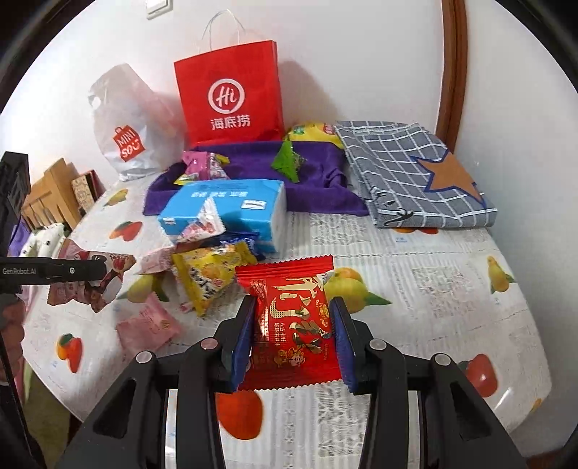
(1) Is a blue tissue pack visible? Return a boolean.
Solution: True
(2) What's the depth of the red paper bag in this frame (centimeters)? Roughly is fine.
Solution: 39 centimeters.
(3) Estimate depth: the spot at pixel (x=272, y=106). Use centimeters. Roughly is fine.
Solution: 40 centimeters.
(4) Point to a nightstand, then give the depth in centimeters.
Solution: Not found.
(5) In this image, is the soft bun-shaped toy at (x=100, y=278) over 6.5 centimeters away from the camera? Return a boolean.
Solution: No soft bun-shaped toy visible.
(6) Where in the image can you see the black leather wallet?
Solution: Not found.
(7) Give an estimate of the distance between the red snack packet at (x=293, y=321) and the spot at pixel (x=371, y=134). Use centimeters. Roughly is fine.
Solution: 49 centimeters.
